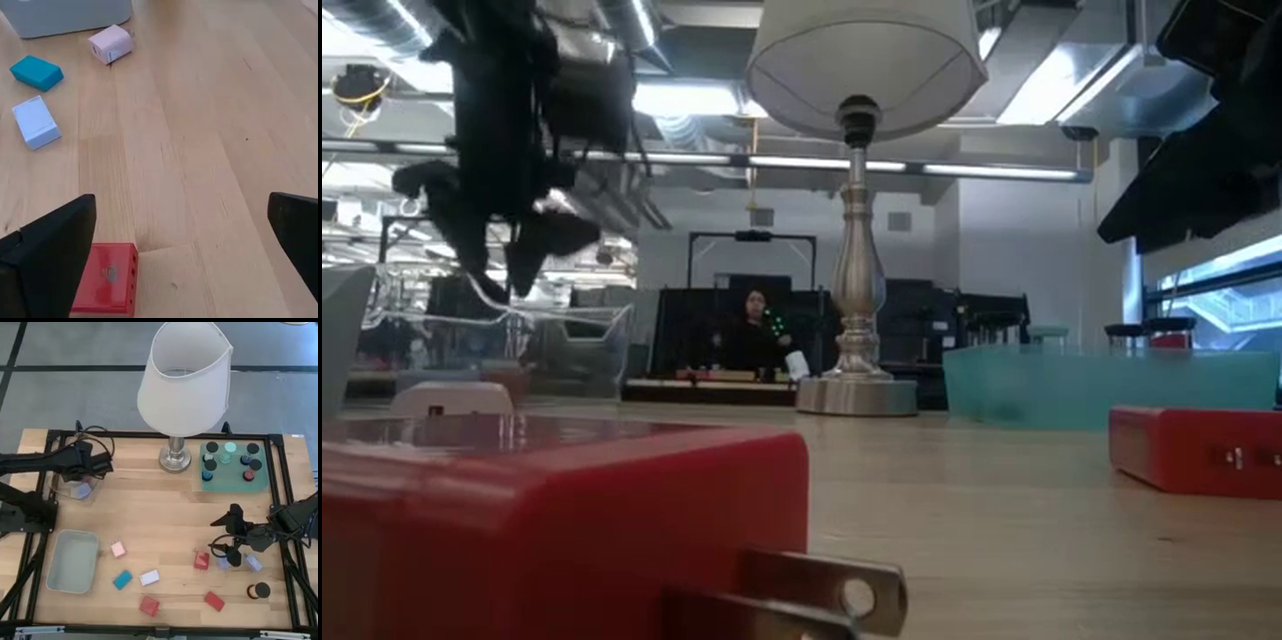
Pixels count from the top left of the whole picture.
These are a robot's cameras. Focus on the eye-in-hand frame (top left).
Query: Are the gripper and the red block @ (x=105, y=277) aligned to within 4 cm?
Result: no
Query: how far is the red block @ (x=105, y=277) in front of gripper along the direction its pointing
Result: 5.4 cm
